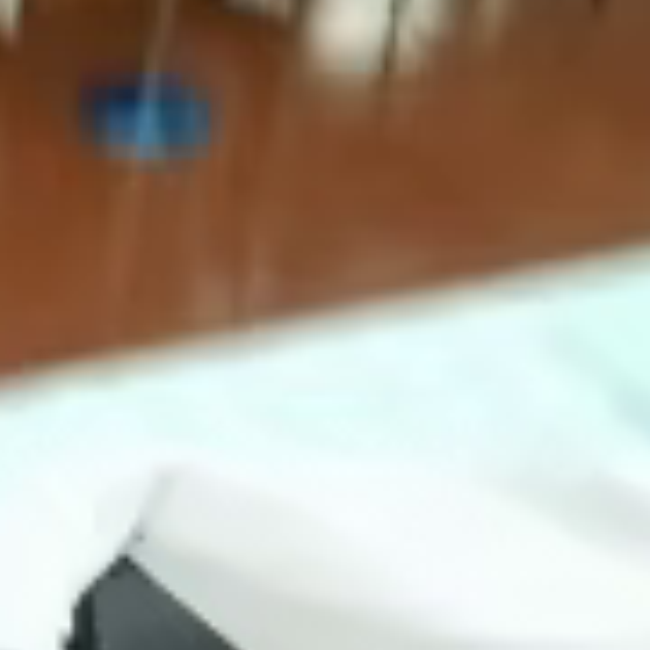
The image puts point <155, 386> at a depth of 107.7 cm.
The distance from the camera to point <256, 408> is 108.2 cm.
A string stretched from point <646, 451> to point <18, 480> would measure 40.7 cm.
The depth of point <566, 328> is 123.3 cm.
The distance from the camera to point <501, 314> is 123.2 cm.
In this image, the depth of point <18, 480> is roughly 98.0 cm.
